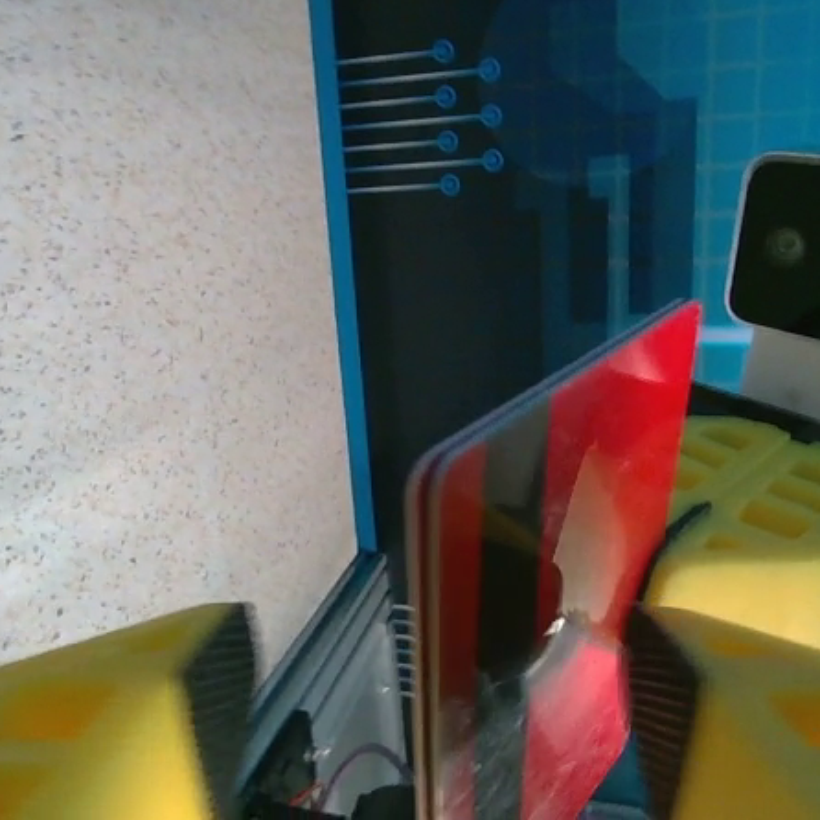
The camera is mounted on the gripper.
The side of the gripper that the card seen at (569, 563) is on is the right.
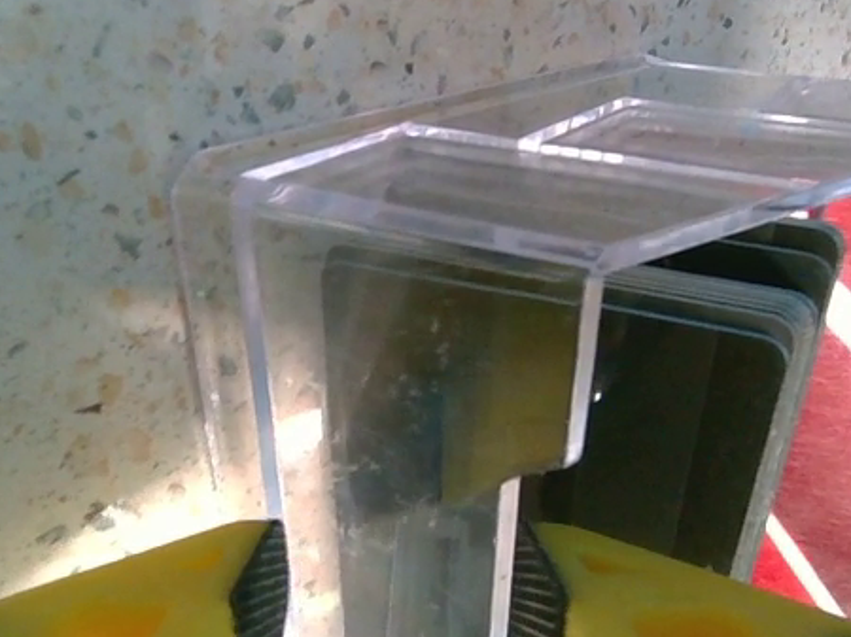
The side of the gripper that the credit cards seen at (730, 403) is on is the right.
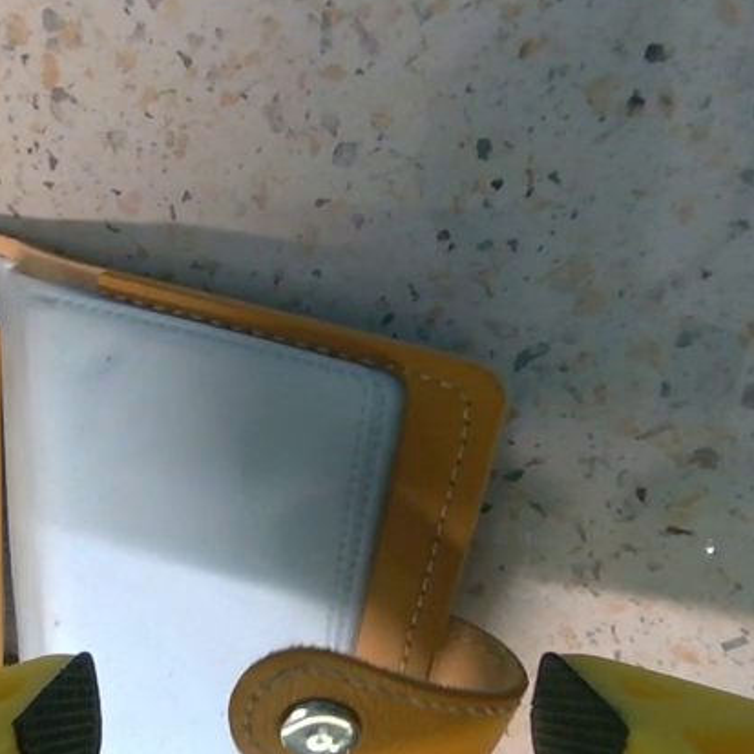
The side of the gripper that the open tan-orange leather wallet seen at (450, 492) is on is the right.
